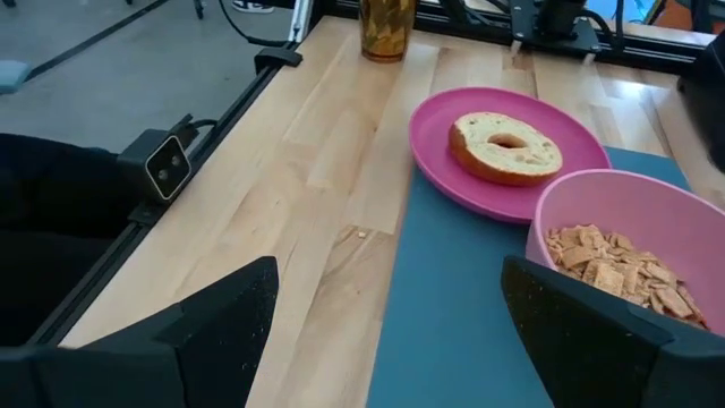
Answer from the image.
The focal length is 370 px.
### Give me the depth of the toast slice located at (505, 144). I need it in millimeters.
369 mm, roughly.

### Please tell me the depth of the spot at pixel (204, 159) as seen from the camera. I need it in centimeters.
Approximately 35.5 cm.

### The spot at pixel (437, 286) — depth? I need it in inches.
Roughly 11.0 in.

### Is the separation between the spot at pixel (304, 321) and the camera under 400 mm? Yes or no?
Yes

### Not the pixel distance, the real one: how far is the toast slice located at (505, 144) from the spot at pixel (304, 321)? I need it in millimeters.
roughly 260 mm

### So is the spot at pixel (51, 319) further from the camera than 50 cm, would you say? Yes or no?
No

